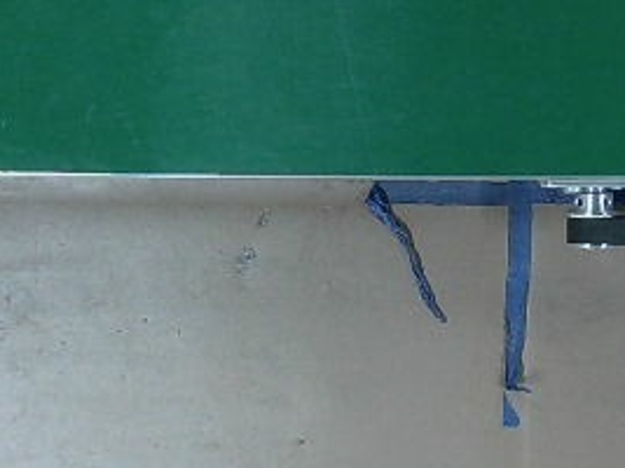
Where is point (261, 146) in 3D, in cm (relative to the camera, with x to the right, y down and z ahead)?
(-1.8, -3.2, 39.8)

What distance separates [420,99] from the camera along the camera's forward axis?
392mm

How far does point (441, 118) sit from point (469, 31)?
32 millimetres

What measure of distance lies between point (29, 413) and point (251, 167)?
0.564 feet

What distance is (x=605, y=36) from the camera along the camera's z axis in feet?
1.261

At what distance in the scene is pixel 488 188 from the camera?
46.1cm

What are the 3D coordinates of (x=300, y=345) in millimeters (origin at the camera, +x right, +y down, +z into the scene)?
(-5, 48, 474)

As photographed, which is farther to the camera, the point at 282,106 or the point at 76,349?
the point at 76,349

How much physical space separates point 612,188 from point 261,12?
14.2 centimetres

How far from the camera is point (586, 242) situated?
416 mm

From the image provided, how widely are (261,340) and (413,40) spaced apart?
15.4cm

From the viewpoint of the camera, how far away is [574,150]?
1.268 feet

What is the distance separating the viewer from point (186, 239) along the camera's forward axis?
476 millimetres

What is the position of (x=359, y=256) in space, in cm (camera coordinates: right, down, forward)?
(2.0, 1.0, 46.9)

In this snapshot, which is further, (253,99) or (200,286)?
(200,286)

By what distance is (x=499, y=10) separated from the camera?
0.388 meters

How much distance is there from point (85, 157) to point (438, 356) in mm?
171

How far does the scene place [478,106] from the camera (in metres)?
0.390

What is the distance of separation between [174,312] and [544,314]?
0.160m

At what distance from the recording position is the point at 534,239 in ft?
1.509

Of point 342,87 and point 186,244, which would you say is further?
point 186,244
